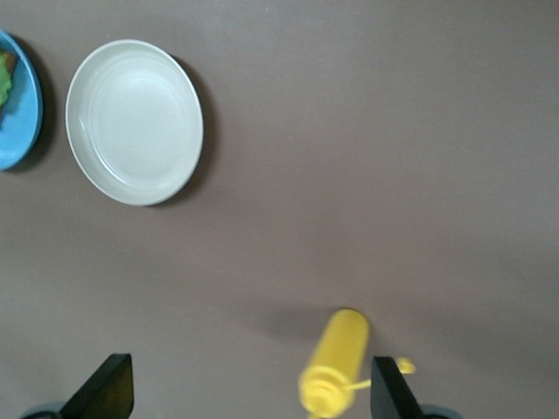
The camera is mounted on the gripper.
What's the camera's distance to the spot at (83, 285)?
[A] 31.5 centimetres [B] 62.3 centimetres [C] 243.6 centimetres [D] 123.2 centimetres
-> [B] 62.3 centimetres
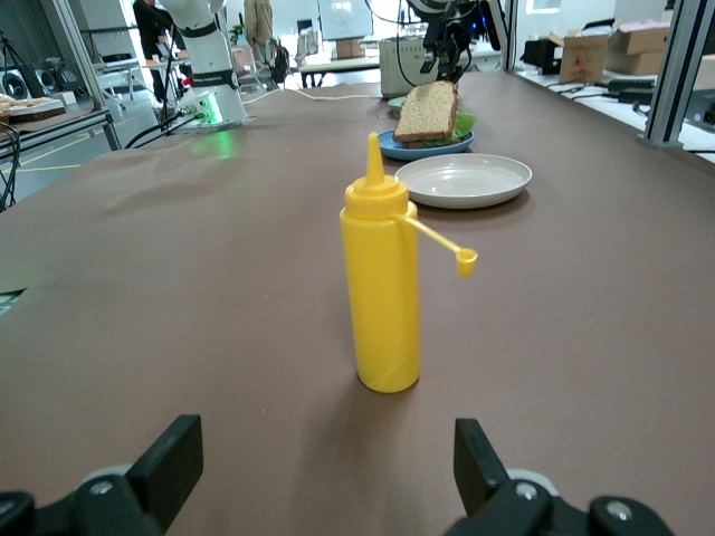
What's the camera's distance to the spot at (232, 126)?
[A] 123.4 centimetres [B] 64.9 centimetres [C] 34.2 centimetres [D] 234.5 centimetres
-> [A] 123.4 centimetres
